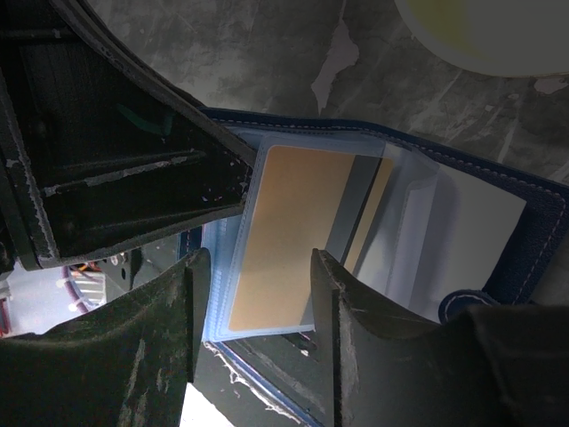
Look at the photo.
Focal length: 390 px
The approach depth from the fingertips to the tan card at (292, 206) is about 13 millimetres.
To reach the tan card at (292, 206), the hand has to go right.
